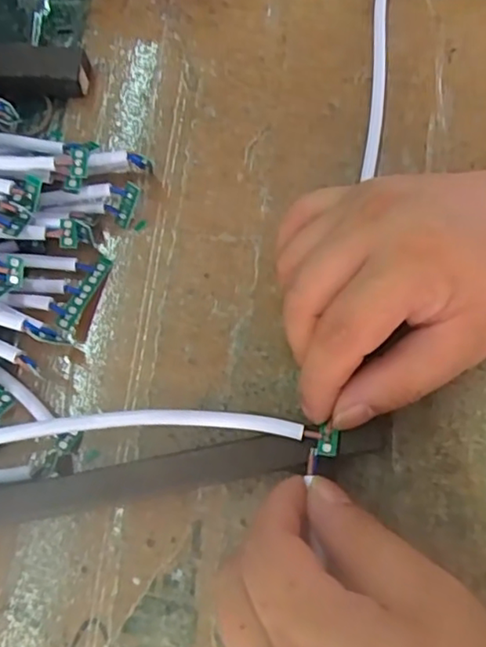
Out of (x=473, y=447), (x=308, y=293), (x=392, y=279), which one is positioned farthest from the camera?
(x=473, y=447)

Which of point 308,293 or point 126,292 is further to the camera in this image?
point 126,292

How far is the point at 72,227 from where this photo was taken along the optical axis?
0.909ft

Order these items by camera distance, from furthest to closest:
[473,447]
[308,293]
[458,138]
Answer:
[458,138]
[473,447]
[308,293]

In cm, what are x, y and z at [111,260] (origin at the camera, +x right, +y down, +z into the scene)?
(-6.3, -3.0, 29.7)

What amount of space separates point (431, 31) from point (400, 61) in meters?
0.025

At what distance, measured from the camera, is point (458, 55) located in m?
0.322

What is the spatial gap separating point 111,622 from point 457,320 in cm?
18.3

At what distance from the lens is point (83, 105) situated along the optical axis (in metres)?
0.320

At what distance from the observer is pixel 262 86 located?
32.1cm

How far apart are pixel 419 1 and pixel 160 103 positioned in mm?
153

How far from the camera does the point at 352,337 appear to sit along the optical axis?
0.226m

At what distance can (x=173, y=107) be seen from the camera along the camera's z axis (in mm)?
318

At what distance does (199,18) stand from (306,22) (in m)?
0.058

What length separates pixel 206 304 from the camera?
0.291 metres

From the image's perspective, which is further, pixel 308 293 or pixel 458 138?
pixel 458 138

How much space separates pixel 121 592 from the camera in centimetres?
26.2

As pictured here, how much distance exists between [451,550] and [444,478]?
0.094 ft

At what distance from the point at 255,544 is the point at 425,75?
0.813ft

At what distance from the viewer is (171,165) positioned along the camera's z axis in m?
0.310

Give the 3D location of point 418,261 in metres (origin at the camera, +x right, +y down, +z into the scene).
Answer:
(0.062, -0.022, 0.218)

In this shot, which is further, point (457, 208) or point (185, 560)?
point (185, 560)

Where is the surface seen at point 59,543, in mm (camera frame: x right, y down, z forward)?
(-77, 93, 267)
